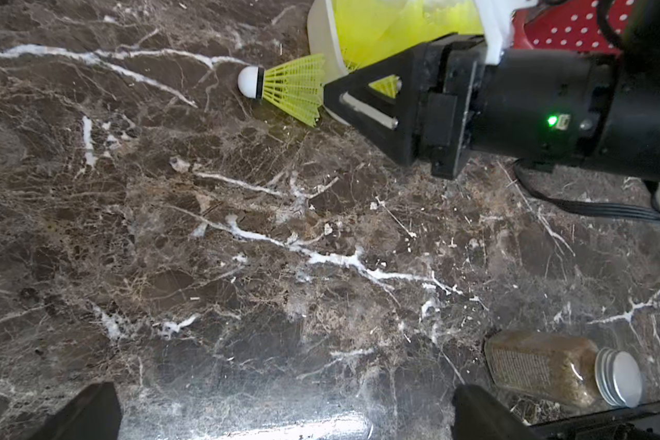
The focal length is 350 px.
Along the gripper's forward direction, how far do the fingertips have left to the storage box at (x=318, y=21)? About 320 millimeters.
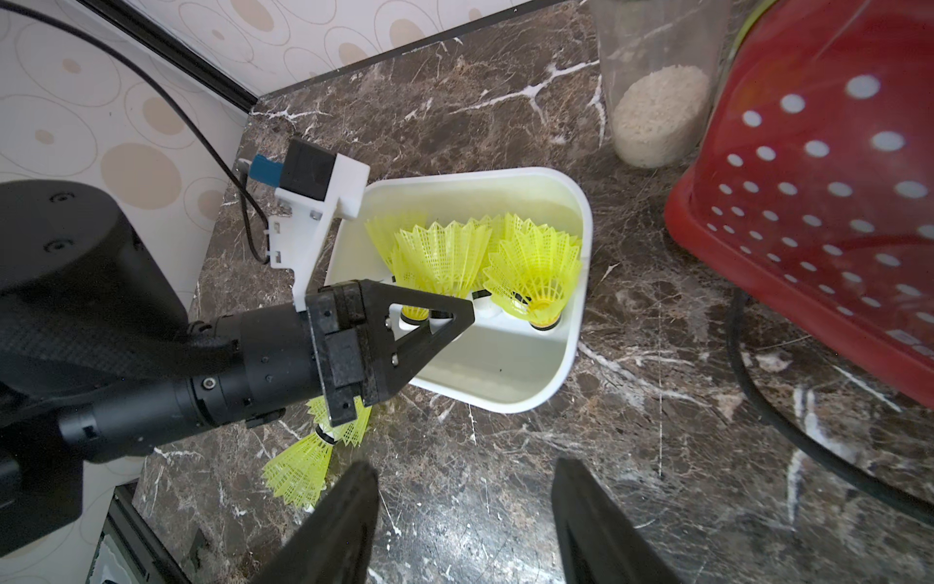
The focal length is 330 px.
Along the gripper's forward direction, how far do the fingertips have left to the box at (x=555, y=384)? About 92 millimeters.
